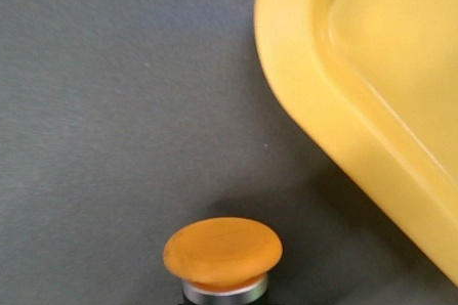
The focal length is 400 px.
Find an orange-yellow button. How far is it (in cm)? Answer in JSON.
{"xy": [221, 254], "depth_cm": 12.5}
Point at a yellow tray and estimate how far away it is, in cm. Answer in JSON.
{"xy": [422, 61], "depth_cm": 13.4}
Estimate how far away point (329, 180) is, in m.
0.147
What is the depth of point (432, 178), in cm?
13.2
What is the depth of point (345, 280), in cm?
16.1
